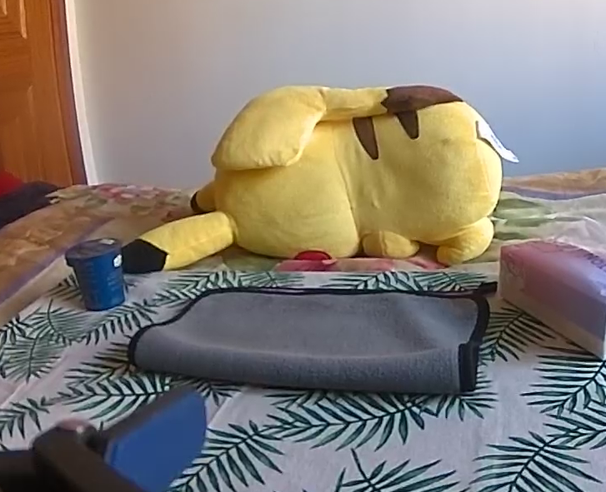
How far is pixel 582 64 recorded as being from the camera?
1517mm

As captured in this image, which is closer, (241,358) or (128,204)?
(241,358)

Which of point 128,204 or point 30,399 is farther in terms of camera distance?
point 128,204

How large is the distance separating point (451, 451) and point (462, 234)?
0.414 metres

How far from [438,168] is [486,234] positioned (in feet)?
0.351

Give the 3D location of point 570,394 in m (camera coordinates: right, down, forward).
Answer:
(0.191, 0.109, 0.408)

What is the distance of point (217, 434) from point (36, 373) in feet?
0.719

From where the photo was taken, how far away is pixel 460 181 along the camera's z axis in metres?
0.716

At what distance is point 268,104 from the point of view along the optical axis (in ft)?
2.557

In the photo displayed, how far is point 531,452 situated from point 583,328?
148 mm

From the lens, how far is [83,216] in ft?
3.238

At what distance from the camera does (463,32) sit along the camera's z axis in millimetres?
1594

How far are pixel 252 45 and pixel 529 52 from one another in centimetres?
81.2

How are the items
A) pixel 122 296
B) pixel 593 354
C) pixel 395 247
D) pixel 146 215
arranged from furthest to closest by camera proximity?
pixel 146 215 > pixel 395 247 > pixel 122 296 > pixel 593 354

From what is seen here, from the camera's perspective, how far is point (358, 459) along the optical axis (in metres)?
0.377

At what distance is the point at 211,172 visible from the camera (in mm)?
1980

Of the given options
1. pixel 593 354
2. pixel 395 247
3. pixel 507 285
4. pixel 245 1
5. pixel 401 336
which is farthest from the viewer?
pixel 245 1

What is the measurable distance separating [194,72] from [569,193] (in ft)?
4.339

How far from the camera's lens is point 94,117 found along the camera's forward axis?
2.045 m

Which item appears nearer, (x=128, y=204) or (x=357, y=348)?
(x=357, y=348)

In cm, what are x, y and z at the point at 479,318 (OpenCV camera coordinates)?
(15.1, 6.3, 51.5)

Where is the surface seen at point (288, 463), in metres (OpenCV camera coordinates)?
(-0.012, 0.139, 0.381)

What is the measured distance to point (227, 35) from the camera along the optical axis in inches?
71.07
